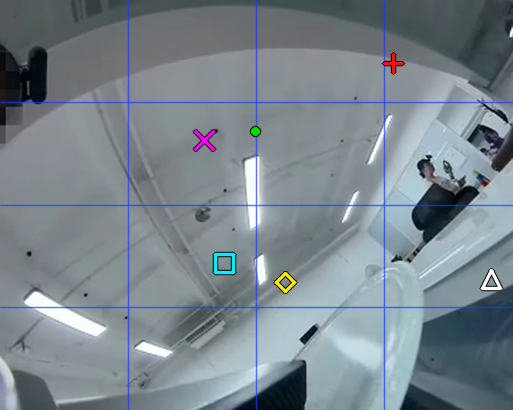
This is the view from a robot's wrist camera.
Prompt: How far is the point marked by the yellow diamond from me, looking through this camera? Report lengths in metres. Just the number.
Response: 4.77

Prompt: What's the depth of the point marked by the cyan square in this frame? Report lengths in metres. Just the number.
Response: 3.76

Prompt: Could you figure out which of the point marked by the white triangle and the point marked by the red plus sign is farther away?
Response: point marked by the red plus sign

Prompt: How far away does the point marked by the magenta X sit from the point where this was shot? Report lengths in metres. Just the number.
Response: 2.45

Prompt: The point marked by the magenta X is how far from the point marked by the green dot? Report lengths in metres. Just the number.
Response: 0.60

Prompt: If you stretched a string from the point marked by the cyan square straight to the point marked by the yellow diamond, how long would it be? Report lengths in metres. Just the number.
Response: 1.74

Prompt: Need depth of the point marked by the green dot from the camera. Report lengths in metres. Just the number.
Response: 2.66

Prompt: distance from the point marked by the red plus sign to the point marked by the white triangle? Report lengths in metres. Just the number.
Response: 3.88

